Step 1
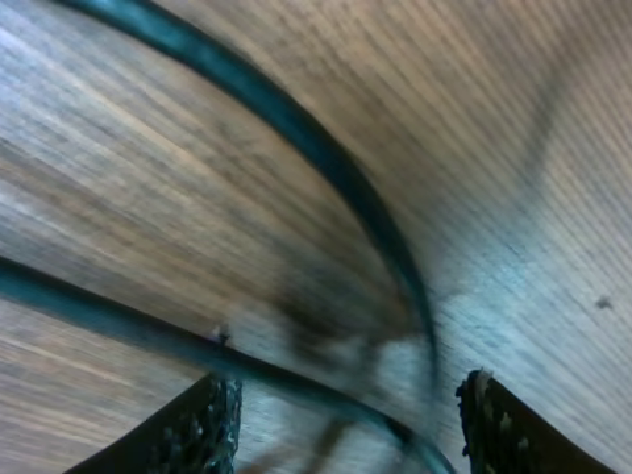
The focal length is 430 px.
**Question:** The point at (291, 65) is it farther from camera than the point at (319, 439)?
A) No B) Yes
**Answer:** A

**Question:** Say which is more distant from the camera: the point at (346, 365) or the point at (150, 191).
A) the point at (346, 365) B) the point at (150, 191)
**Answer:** A

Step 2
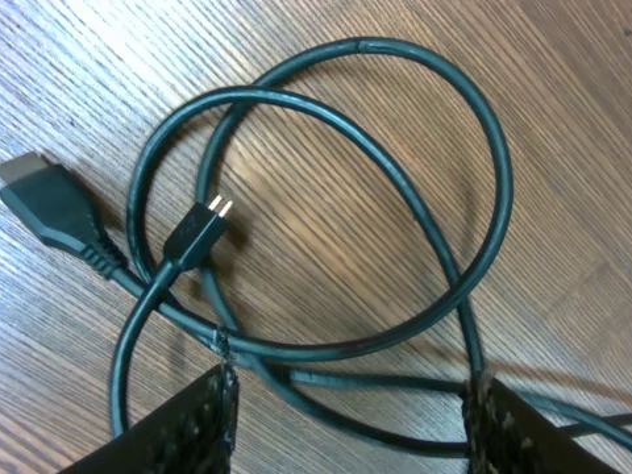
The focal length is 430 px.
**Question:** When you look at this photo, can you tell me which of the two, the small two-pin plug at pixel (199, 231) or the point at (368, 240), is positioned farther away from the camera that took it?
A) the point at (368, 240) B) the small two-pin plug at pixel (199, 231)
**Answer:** A

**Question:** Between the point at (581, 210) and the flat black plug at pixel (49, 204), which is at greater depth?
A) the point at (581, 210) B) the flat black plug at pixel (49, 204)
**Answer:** A

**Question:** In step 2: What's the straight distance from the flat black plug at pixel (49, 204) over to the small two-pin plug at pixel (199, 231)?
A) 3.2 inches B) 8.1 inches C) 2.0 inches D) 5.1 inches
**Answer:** C

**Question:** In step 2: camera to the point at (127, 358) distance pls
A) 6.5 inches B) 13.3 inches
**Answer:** A

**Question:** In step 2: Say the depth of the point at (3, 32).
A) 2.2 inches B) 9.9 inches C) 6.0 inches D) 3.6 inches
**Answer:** C

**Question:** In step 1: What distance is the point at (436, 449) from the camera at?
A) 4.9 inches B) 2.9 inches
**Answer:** A

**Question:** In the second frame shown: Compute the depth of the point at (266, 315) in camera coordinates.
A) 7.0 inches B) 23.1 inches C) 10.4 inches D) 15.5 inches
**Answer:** A

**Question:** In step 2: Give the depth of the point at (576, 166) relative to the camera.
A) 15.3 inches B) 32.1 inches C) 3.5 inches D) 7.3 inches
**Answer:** D

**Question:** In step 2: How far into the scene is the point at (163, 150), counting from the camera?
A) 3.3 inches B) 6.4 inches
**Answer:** B

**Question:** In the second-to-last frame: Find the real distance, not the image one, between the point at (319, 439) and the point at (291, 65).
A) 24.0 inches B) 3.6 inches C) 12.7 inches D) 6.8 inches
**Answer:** B

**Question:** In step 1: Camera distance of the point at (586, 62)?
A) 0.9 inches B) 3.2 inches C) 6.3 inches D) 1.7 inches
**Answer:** B

